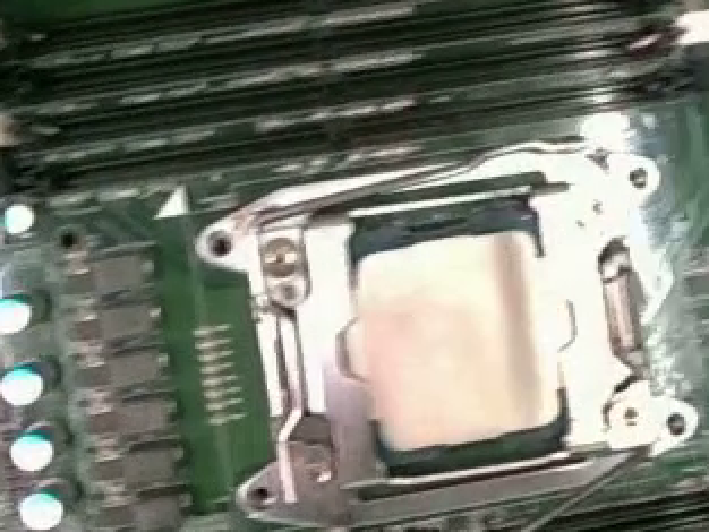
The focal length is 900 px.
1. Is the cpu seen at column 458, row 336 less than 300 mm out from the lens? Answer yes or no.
Yes.
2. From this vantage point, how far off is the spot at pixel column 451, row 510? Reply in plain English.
Looking through the camera, the spot at pixel column 451, row 510 is about 200 mm away.
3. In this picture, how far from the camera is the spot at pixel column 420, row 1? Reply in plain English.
From the viewpoint of this photo, the spot at pixel column 420, row 1 is 196 mm away.
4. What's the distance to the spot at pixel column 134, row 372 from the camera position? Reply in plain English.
The camera sees the spot at pixel column 134, row 372 at a depth of 188 mm.
